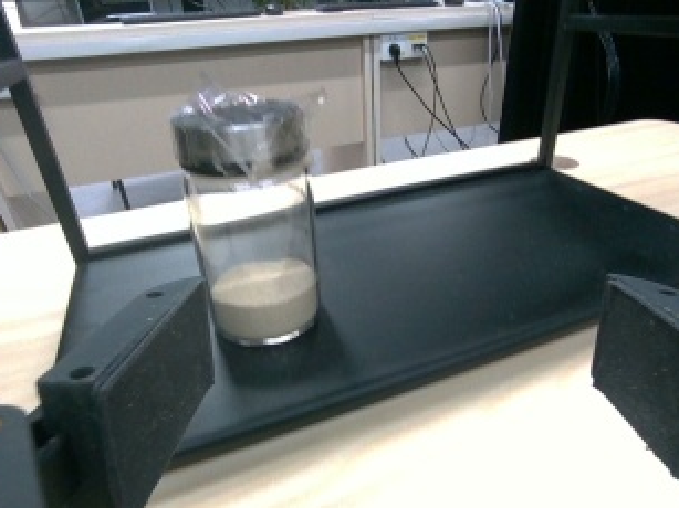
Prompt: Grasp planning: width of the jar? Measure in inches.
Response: Around 2.1 inches.

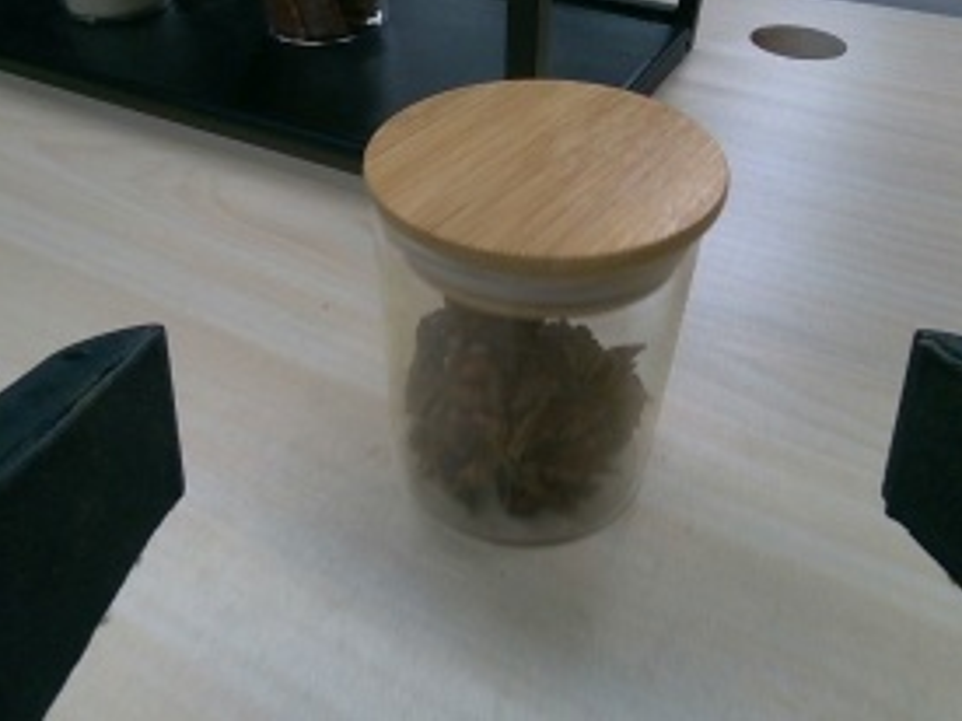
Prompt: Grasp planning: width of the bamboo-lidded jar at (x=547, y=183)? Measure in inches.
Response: Around 2.2 inches.

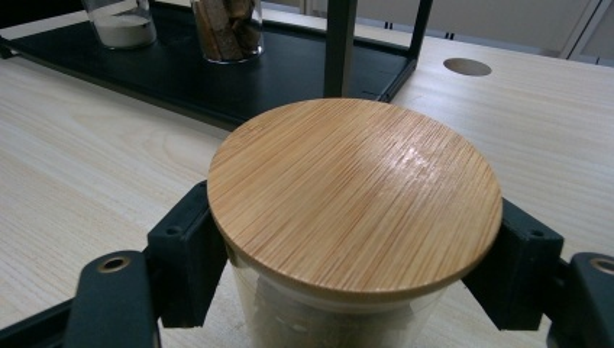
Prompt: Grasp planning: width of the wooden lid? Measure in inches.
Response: Around 2.1 inches.

